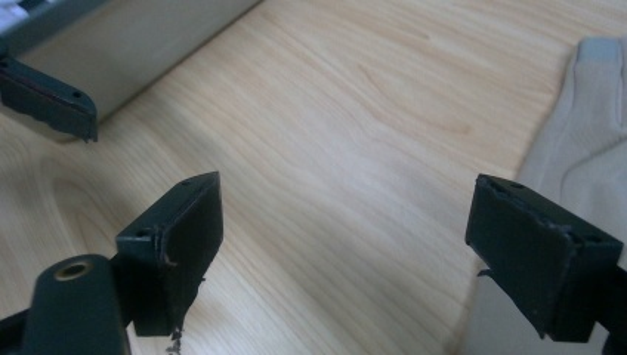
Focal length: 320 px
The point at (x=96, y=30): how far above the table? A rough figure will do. 6cm
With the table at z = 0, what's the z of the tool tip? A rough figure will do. 9cm
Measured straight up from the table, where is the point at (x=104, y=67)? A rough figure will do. 4cm
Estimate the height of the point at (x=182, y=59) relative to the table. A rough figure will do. 0cm
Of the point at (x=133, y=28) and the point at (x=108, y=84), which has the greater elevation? the point at (x=133, y=28)
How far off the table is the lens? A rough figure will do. 19cm
